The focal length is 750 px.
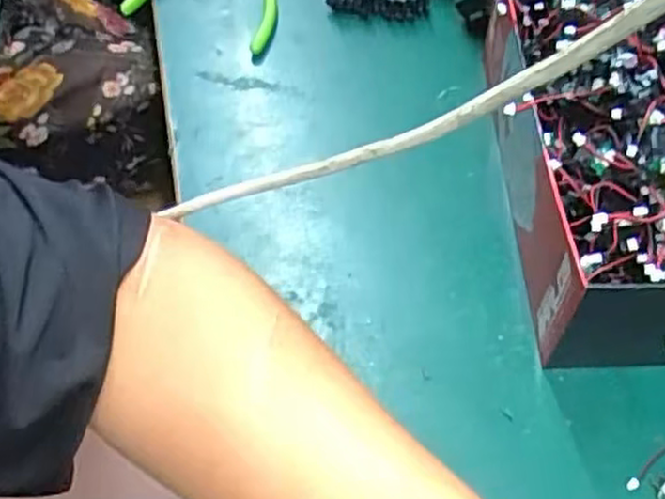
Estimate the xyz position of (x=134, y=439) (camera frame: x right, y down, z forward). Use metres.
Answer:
(-0.084, 0.081, 0.336)

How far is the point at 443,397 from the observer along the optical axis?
39.3cm

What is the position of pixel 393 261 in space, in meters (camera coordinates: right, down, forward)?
(0.036, 0.007, 0.439)

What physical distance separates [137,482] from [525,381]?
333mm

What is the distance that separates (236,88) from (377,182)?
0.121 metres

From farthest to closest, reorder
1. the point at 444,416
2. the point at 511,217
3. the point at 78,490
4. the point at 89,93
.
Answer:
1. the point at 89,93
2. the point at 78,490
3. the point at 511,217
4. the point at 444,416

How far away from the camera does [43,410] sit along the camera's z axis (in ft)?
1.028

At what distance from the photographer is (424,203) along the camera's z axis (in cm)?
45.9

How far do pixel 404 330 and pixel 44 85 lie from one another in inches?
20.97

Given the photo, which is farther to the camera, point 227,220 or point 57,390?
point 227,220

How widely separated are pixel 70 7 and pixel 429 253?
26.01 inches

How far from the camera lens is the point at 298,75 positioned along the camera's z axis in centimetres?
51.4

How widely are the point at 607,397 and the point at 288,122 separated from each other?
0.257 metres

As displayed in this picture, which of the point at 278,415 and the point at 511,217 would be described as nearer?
the point at 278,415

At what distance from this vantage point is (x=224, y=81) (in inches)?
20.06

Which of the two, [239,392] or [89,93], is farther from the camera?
[89,93]

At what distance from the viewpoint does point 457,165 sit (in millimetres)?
473

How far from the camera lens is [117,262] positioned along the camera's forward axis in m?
0.336

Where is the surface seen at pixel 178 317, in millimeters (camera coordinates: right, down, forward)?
(-65, 28, 330)

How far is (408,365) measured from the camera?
1.325 ft

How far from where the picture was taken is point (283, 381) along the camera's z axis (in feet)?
1.044

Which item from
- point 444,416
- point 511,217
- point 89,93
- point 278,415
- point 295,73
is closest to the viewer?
point 278,415

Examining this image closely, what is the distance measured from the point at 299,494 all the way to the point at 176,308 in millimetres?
93
